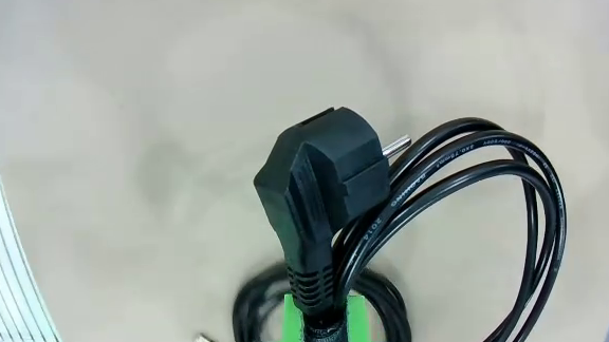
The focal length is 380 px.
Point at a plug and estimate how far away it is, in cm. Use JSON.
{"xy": [323, 176], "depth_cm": 10.8}
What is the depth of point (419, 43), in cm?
23.4
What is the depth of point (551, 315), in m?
0.31
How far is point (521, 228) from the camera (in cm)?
28.1
